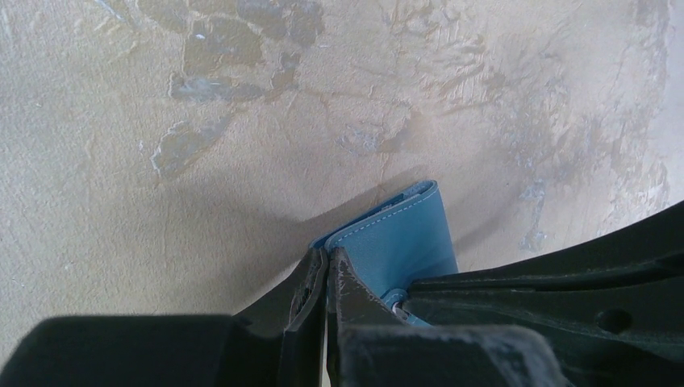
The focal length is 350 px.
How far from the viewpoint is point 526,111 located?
23.2 cm

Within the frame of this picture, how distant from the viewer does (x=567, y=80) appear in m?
0.253

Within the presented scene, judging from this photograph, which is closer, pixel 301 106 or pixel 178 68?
pixel 178 68

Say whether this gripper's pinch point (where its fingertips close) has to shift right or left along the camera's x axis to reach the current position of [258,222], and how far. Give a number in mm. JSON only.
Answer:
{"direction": "left", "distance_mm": 29}

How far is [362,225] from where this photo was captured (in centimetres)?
16.2

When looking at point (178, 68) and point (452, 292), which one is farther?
point (452, 292)

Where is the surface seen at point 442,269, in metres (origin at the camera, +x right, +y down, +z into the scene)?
(0.053, 0.040, 0.192)

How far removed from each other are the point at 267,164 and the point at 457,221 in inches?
4.89

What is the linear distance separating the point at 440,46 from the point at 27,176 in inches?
7.13

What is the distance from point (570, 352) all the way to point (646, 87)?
33.1 centimetres

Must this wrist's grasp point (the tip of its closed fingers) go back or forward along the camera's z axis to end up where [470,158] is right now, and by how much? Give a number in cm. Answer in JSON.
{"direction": "forward", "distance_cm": 6.0}

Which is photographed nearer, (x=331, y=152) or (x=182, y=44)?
(x=182, y=44)

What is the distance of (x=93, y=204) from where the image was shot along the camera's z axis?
0.113 meters

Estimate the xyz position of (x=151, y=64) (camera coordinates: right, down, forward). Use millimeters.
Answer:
(-66, -45, 115)

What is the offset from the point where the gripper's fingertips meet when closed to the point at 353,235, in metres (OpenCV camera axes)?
(0.011, -0.007, 0.011)

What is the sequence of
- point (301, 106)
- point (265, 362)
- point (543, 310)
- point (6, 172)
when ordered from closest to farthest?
1. point (265, 362)
2. point (6, 172)
3. point (543, 310)
4. point (301, 106)

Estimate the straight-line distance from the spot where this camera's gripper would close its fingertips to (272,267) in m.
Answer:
0.025

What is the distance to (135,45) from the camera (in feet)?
0.368

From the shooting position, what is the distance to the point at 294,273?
0.352ft

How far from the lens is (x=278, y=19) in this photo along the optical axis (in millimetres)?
135

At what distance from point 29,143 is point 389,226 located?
136 mm

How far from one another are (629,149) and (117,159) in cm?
41.2

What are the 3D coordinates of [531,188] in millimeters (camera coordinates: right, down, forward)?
(133, -6, 249)

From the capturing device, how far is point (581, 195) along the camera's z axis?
291 millimetres

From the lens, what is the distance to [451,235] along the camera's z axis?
209 millimetres

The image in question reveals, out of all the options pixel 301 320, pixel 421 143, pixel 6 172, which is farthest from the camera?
pixel 421 143

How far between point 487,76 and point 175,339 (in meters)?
0.218
